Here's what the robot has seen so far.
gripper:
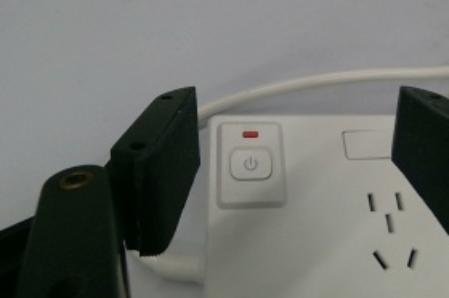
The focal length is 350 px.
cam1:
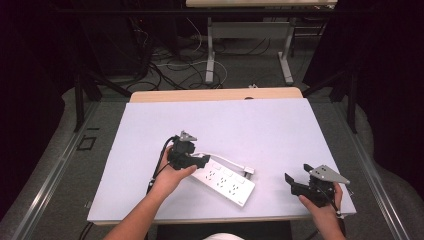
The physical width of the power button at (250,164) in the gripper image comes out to 0.7 inches.
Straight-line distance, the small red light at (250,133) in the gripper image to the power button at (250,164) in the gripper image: 0.5 inches.
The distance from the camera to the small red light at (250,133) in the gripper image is 6.0 inches.
